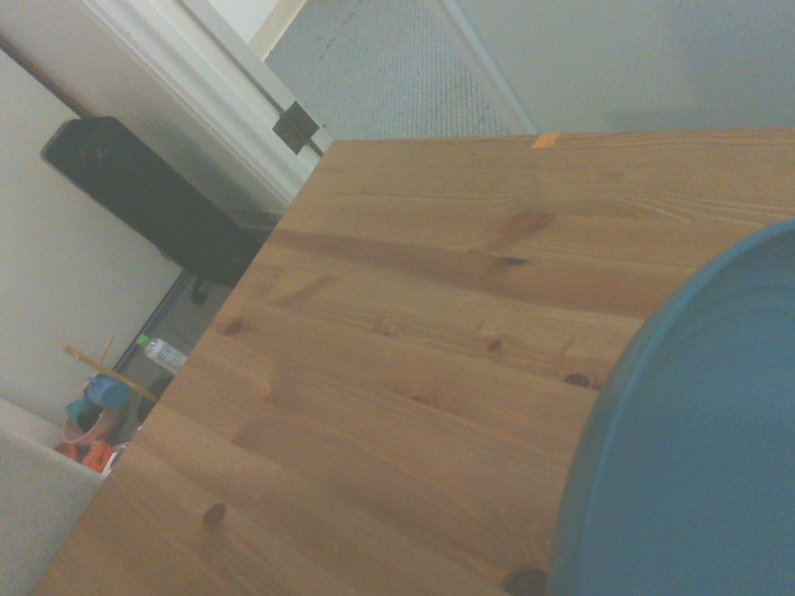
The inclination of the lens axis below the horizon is 37°.
